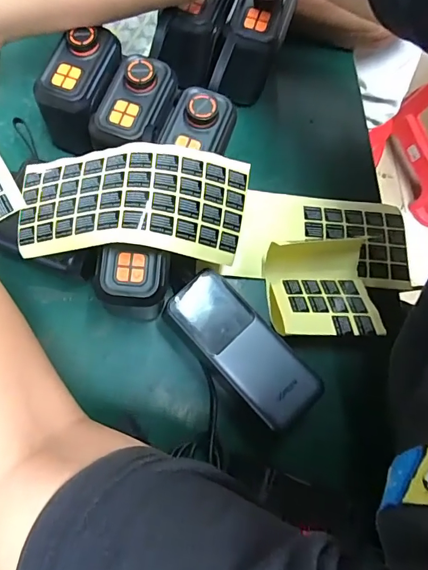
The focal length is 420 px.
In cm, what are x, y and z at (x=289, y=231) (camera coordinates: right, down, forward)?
(6.7, -5.5, 41.7)

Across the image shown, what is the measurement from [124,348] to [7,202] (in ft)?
0.533

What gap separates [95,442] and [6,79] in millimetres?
401

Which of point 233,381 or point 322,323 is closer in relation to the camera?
point 233,381

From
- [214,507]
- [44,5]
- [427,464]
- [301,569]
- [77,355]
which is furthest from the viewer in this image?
[77,355]

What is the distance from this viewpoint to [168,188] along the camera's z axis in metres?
0.308

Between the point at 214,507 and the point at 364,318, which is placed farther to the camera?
the point at 364,318

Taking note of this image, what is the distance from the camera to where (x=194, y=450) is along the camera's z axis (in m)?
0.360

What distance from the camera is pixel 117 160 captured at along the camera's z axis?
31.3cm

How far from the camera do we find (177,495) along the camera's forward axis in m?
0.174

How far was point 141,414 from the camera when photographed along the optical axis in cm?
36.8

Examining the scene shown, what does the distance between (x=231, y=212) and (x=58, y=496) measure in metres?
0.230

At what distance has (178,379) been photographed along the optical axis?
0.377 m

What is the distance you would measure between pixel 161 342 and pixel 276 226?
15.5cm

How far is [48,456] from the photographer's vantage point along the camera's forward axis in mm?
188

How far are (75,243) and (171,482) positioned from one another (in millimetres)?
186

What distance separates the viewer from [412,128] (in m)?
1.208

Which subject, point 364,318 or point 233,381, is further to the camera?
point 364,318

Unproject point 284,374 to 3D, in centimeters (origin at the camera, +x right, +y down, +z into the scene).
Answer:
(4.9, 6.6, 34.9)

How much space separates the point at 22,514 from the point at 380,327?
0.311m

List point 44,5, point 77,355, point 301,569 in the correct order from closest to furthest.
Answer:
point 301,569, point 44,5, point 77,355

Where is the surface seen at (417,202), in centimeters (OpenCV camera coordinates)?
(56.1, -25.1, 130.4)

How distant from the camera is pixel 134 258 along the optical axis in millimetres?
303
